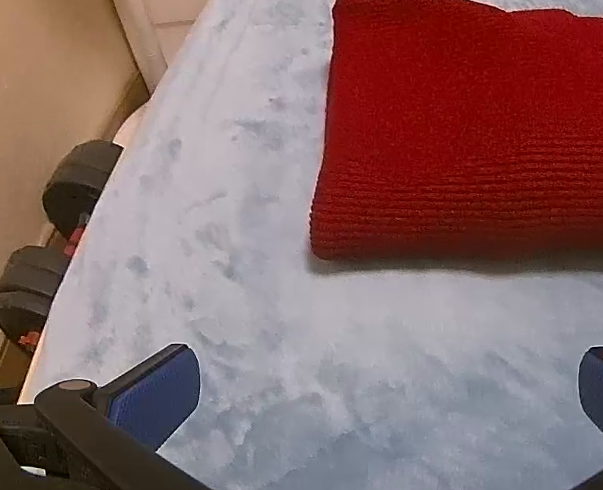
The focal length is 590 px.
Between the spot at x=524, y=411 and the spot at x=363, y=115, the object deeper in the scene is the spot at x=363, y=115.
In this image, the depth of the spot at x=451, y=445 is roughly 308 millimeters.
The scene depth at the spot at x=385, y=167 is 373 millimeters.
Looking at the spot at x=358, y=416 and the spot at x=268, y=253, the camera sits closer to the spot at x=358, y=416.
Measured from the camera, the spot at x=424, y=105 is 395 millimeters away.
The spot at x=268, y=253 lies at a distance from the spot at x=358, y=416 of about 138 millimeters.
The real-world distance between the spot at x=363, y=115 and the spot at x=524, y=411 is approximately 230 millimeters.
